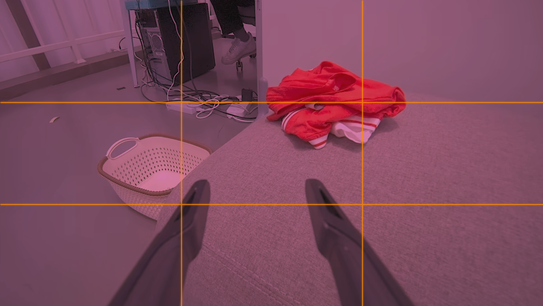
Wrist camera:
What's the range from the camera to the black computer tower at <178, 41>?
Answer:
About 1469 millimeters.
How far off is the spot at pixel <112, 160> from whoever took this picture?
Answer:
Close to 693 millimeters.
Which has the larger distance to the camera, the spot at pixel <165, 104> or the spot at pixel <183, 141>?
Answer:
It's the spot at pixel <165, 104>.
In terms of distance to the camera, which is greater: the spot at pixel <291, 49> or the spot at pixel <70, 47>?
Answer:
The spot at pixel <70, 47> is farther.
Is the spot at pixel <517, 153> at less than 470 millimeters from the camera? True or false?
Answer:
true
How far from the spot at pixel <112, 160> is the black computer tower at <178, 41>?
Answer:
1045 millimeters
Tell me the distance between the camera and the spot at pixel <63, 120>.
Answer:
Depth: 1191 millimeters.
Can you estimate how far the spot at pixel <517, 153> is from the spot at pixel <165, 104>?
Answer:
Roughly 1405 millimeters in a straight line.
